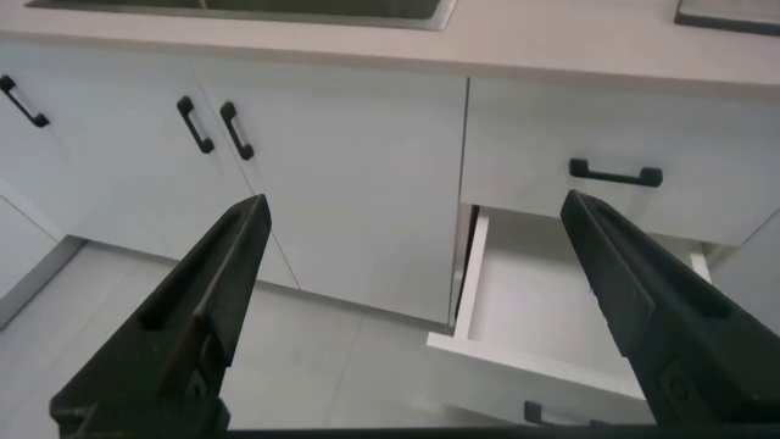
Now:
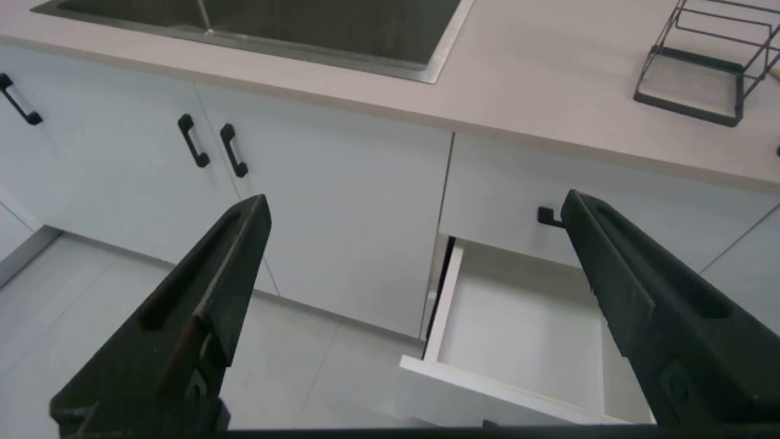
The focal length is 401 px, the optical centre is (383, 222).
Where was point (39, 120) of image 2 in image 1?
[46, 121]
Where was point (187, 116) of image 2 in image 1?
[186, 98]
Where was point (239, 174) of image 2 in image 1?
[245, 157]
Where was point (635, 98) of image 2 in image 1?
[676, 20]
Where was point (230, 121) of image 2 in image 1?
[230, 98]
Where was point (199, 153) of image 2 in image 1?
[202, 138]
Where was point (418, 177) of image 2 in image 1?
[433, 138]
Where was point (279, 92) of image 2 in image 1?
[276, 54]
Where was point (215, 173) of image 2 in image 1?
[220, 159]
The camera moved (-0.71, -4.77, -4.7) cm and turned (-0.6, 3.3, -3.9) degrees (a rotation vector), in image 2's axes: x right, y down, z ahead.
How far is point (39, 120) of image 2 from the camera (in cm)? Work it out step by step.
In image 1: (46, 121)
Lens distortion: small
With the camera's turn undone = (46, 121) rotated by (0.6, -3.3, 3.9) degrees = (12, 86)
Shift in y = 86 - 120 = -34 px
Pixels from centre = 86 - 222 = -136 px
Depth = (focal length * move down - pixels from centre * move ahead) / shift = (401 * (-4.77) - (-136) * (-4.7)) / (-34) = (-1912.77 - 639.2) / (-34) = -2551.97 / (-34) = 75.1 cm
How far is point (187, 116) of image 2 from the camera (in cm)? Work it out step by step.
In image 1: (186, 98)
Lens distortion: small
With the camera's turn undone = (186, 98) rotated by (0.6, -3.3, 3.9) degrees = (165, 75)
Shift in y = 75 - 116 = -41 px
Pixels from centre = 75 - 222 = -147 px
Depth = (focal length * move down - pixels from centre * move ahead) / shift = (401 * (-4.77) - (-147) * (-4.7)) / (-41) = (-1912.77 - 690.9) / (-41) = -2603.67 / (-41) = 63.5 cm
